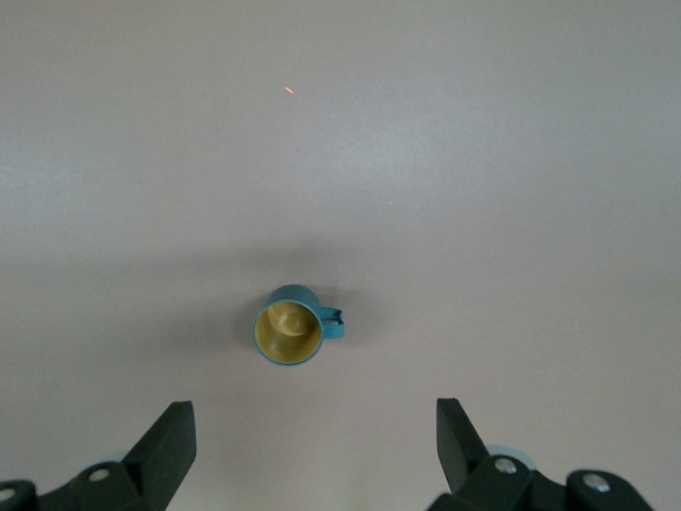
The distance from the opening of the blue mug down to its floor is 8.3 cm.
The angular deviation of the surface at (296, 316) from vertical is 84°.
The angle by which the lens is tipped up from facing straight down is 9°.
